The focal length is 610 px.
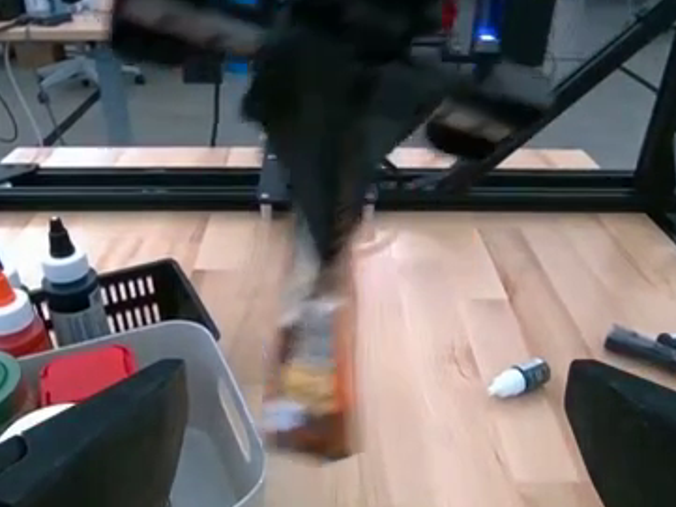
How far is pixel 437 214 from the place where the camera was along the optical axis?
2.132 feet

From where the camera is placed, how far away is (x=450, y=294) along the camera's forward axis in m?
0.52

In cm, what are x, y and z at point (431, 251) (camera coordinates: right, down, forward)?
(8.9, -0.1, 58.4)

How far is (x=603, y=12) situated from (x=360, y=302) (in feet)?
16.82

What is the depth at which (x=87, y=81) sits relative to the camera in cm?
369.4

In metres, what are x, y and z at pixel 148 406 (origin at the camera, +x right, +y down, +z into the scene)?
(-0.028, 0.022, 0.087)

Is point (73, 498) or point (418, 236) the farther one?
point (418, 236)

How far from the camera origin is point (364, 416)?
0.40m

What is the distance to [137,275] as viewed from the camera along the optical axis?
45.1 centimetres

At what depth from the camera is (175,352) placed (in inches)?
13.61

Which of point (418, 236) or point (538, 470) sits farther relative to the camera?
point (418, 236)

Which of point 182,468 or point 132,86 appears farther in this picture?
point 132,86

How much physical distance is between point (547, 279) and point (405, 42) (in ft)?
1.18

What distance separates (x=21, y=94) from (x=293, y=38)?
357.0cm

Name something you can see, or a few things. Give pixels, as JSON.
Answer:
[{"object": "orange-red little carton", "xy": [313, 384]}]

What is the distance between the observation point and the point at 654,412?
0.271ft

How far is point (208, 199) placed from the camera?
0.65 metres

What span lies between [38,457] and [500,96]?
0.782ft
